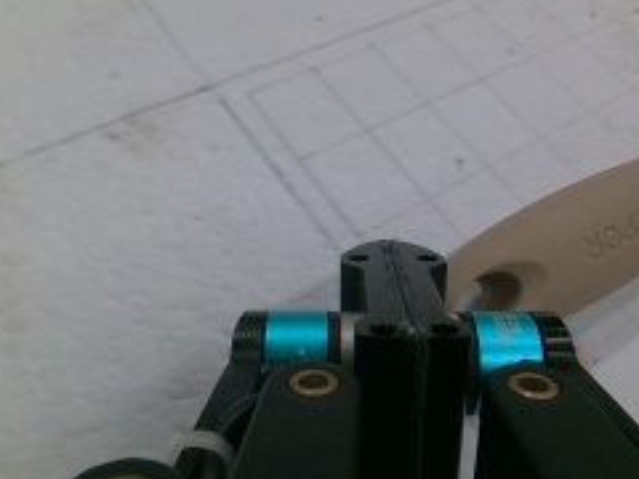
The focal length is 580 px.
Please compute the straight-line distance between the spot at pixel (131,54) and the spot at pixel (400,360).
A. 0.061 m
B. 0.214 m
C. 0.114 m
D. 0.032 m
C

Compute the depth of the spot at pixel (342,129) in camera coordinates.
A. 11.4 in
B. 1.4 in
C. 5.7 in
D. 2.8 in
C

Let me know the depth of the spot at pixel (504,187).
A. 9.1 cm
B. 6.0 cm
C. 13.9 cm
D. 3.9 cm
C

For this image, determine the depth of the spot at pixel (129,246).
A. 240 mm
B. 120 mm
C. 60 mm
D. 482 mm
B

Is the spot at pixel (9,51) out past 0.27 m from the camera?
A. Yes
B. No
B

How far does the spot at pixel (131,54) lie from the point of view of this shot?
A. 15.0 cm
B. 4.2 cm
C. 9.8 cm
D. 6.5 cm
A

